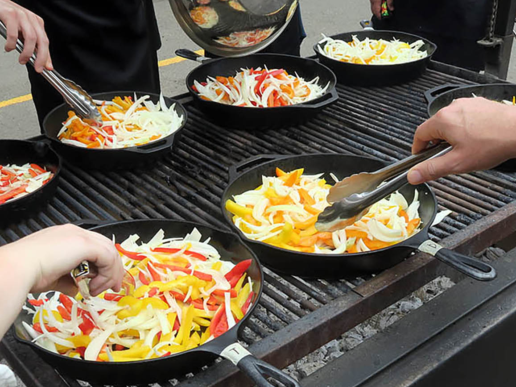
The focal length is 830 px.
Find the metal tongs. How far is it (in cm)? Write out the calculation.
Pixel: (369, 190)
Opposite edges: (314, 224), (446, 142)
Apparent size = √((446 − 314)² + (224 − 142)²) = 155 px
Real size ≈ 21.8 cm
Distance from the camera = focal length × real size / apparent size = 830 × 21.8 / 155 = 116.7 cm
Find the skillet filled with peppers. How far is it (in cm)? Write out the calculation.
Pixel: (158, 311)
Opposite edges: (14, 329), (261, 293)
Apparent size = √((261 − 14)² + (329 − 293)²) = 250 px
Real size ≈ 30.6 cm
Distance from the camera = focal length × real size / apparent size = 830 × 30.6 / 250 = 101.6 cm
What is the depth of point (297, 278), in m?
1.158
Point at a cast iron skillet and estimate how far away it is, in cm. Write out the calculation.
Pixel: (191, 355)
Opposite edges: (14, 327), (249, 315)
Apparent size = √((249 − 14)² + (327 − 315)²) = 235 px
Real size ≈ 26.8 cm
Distance from the camera = focal length × real size / apparent size = 830 × 26.8 / 235 = 94.7 cm
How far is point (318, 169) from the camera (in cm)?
136.3
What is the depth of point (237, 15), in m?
1.419
